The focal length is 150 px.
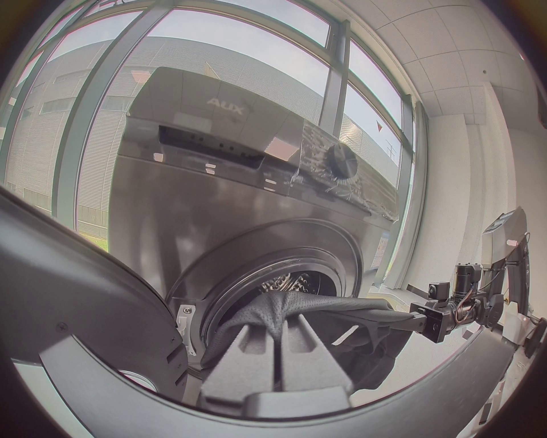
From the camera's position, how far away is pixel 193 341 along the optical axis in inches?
7.11

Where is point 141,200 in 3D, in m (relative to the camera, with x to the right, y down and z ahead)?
(-0.139, -0.020, 0.124)

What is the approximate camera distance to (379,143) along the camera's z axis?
1.19 meters

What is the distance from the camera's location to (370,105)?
41.55 inches

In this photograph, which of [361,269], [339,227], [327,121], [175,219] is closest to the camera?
[175,219]

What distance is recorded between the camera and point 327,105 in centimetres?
87.3

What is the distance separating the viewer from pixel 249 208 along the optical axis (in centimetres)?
17.4

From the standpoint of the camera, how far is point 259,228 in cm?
18.7

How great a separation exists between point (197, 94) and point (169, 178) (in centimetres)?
9.8

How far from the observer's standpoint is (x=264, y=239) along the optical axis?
0.642 feet

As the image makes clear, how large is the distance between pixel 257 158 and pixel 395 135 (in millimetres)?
2156

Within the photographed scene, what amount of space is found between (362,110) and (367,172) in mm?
1317

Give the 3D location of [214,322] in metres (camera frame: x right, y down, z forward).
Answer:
(-0.090, 0.160, 0.190)

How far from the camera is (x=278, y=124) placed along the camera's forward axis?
0.542ft

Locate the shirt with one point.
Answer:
[285, 307]

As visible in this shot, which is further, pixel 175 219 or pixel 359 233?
pixel 359 233

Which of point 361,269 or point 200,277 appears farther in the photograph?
point 361,269

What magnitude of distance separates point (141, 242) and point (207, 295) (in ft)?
0.37
